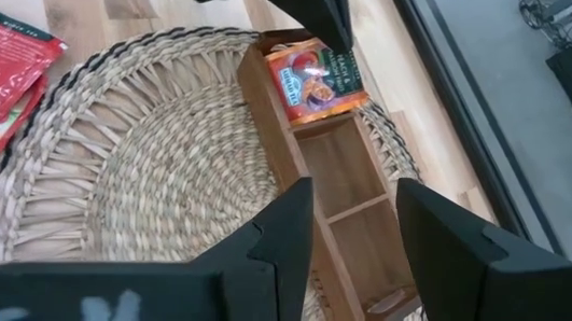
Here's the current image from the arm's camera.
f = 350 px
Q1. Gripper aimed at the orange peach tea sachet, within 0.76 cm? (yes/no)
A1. no

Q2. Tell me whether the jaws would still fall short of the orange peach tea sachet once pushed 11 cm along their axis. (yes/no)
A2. yes

